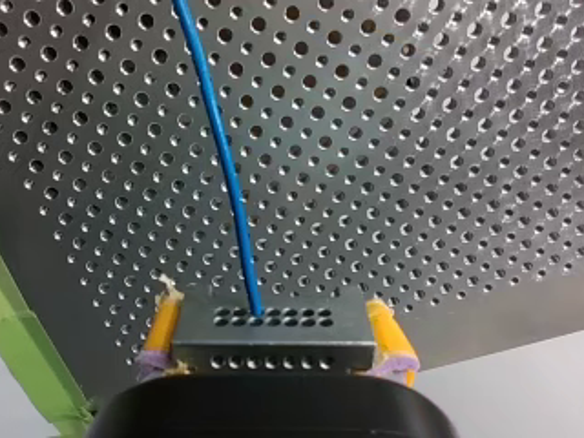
**What distance separates the perforated table at 442,165 from the camera? A rough figure will do.**
37cm

**What distance separates pixel 351,152 from the camera? A rough figure will do.**
36cm

**What distance separates pixel 311,72 from the camera? A rough figure will do.**
33cm

**What distance separates pixel 250,44 from the camera? A rough figure will do.**
33cm

**What distance separates pixel 573,41 from the camera? A rough figure will do.**
34cm

**What distance separates pixel 491,156 from the camera? A rough figure will do.**
37cm

**What's the distance to pixel 159,198 from the camera position? A rough figure will do.**
36cm

**What's the depth of pixel 575,132 in this frame? A rough figure will do.**
37cm

